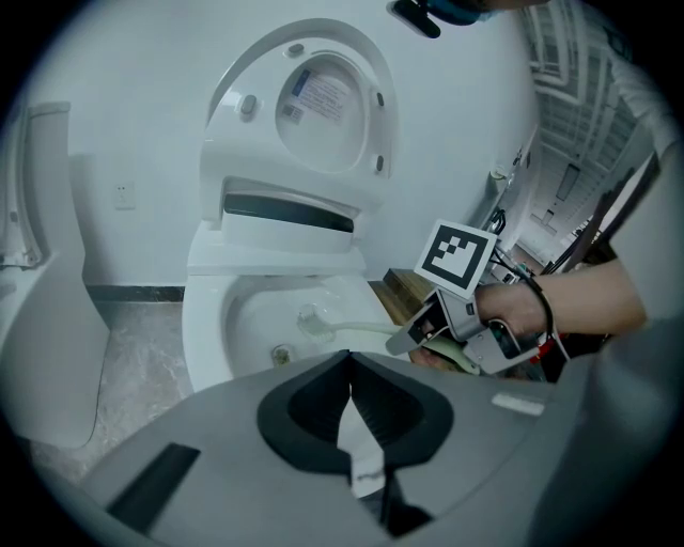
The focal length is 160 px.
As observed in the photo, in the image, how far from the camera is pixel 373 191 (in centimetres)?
36.6

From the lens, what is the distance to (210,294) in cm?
21.5

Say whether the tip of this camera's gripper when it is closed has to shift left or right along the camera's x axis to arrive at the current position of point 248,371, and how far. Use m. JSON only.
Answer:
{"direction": "left", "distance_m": 0.197}

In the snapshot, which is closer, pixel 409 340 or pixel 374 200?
pixel 409 340

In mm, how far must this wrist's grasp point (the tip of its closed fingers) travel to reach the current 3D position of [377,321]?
240

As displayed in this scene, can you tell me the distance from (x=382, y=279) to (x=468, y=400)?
1110 mm

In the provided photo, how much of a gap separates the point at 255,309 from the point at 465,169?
4.227 feet

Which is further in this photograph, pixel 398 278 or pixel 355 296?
pixel 398 278

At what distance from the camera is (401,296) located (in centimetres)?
100.8

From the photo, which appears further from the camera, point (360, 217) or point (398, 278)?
point (398, 278)

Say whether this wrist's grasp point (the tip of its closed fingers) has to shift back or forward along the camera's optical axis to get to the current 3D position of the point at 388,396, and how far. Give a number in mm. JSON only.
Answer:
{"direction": "back", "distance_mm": 46}

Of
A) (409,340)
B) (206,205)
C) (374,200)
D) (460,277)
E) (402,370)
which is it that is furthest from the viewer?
(374,200)

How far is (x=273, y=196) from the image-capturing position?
287 millimetres

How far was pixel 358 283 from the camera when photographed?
41.9cm

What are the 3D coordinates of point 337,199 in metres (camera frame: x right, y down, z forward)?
(-0.014, -0.162, 0.337)

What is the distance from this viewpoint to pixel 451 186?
2.669 feet

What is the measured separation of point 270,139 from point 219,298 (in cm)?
27.5

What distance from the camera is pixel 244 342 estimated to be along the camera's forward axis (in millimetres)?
299

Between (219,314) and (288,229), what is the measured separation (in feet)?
0.647

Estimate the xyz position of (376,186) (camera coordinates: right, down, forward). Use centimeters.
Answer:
(8.2, -21.1, 36.3)

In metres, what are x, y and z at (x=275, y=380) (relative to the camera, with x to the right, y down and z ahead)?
(-0.031, 0.049, 0.062)

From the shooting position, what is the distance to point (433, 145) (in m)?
0.580

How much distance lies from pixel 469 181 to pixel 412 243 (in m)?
0.622

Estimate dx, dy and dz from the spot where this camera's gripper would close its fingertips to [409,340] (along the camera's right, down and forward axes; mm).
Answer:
(75, 32, 76)

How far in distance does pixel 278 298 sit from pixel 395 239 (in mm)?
747

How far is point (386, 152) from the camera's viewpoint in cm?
34.4

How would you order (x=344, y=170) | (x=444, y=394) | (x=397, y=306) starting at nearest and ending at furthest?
(x=444, y=394)
(x=344, y=170)
(x=397, y=306)
